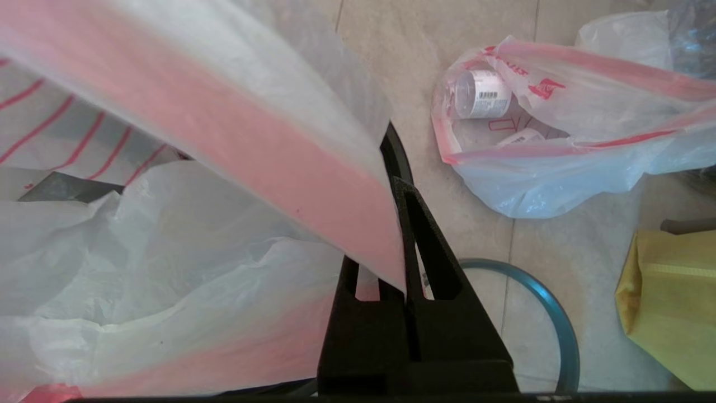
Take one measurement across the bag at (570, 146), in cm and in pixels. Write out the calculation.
Real size: about 18.9 cm
Edges: (559, 214), (587, 53)
Size in pixels = sqrt((587 - 559)^2 + (214 - 53)^2) = 163 px
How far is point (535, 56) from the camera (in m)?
0.43
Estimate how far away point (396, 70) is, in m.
0.52
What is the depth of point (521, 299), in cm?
49.0
